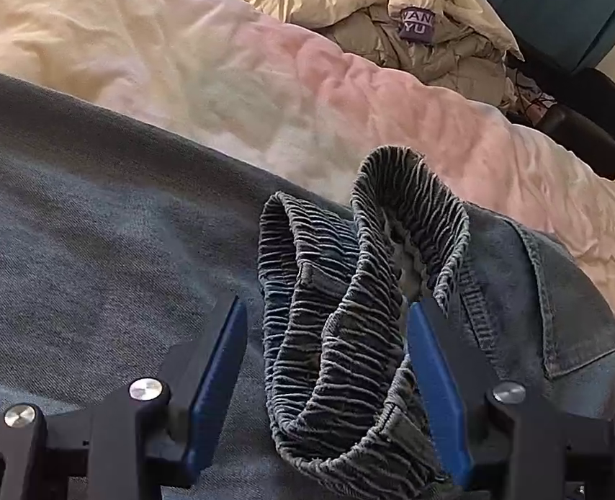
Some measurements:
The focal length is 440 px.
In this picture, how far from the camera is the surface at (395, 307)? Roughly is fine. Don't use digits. nineteen centimetres
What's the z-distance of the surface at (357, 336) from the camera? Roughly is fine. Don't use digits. eighteen centimetres
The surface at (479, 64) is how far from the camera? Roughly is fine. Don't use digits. one hundred two centimetres
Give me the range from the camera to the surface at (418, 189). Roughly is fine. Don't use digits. twenty-two centimetres
